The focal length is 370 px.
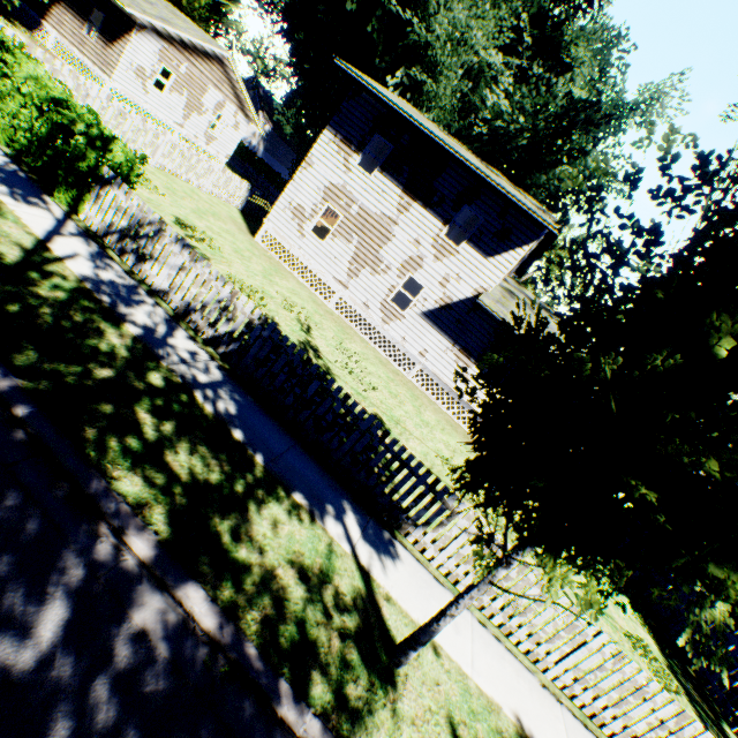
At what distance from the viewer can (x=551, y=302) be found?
4909 centimetres

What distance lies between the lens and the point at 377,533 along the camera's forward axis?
604cm

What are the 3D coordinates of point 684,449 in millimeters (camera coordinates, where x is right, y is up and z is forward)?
(2606, -662, 3049)

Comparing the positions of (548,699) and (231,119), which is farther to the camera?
(231,119)

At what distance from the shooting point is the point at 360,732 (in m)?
3.45

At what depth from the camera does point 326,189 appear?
16.7 metres

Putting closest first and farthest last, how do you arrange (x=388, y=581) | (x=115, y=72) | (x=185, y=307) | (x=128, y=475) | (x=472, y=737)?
(x=128, y=475)
(x=472, y=737)
(x=388, y=581)
(x=185, y=307)
(x=115, y=72)

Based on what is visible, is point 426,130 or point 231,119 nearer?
point 426,130

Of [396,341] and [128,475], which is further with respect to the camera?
[396,341]

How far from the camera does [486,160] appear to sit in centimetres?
3000

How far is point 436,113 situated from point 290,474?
1161 inches

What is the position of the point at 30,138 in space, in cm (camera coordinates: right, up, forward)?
(-690, 469, 753)

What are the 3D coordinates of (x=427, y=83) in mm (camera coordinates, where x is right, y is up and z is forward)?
(3918, 19203, 24828)

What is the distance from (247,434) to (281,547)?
1920mm

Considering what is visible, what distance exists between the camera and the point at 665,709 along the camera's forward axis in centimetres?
568

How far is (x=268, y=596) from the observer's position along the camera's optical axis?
153 inches

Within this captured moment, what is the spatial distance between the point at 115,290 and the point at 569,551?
25.2 ft

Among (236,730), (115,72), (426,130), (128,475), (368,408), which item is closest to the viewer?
(236,730)

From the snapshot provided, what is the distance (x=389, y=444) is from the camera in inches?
254

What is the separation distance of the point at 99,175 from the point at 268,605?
8.55 meters

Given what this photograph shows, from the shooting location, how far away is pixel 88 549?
10.7 feet

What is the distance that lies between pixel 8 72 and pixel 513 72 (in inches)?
1458

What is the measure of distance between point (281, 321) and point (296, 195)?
8.74 m
